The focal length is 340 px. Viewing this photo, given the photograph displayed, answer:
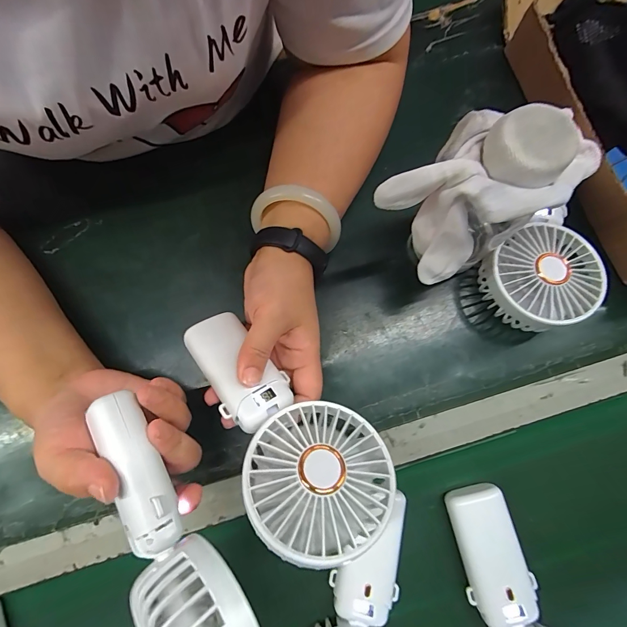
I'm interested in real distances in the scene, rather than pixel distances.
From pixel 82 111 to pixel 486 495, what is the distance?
1.313 feet

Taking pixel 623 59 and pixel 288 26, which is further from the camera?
pixel 623 59

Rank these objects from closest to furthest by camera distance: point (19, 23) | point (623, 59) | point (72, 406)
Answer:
1. point (19, 23)
2. point (72, 406)
3. point (623, 59)

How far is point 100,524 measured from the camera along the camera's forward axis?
0.286 meters

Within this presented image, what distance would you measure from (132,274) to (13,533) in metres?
0.230

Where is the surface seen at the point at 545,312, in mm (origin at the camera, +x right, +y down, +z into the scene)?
(183, -1, 269)

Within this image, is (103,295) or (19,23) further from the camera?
(103,295)

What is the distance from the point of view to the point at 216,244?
1.063 ft

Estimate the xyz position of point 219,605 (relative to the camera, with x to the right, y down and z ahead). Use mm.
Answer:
(-47, 145, 171)

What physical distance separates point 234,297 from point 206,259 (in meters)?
0.046

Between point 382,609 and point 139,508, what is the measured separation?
0.198 metres

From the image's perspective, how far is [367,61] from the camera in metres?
0.273

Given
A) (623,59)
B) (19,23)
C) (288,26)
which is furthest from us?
(623,59)

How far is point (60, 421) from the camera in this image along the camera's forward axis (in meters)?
0.219

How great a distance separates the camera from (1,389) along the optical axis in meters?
0.246

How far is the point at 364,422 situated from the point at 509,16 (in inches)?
16.54

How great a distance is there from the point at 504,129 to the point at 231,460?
30.1cm

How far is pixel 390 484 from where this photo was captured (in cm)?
20.1

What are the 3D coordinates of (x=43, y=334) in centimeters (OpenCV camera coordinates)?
(-20.6, 1.6, 26.2)

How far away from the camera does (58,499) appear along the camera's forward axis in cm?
28.4

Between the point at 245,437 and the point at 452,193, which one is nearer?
the point at 452,193

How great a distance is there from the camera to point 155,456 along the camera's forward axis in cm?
20.6

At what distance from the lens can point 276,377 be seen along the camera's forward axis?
243 millimetres
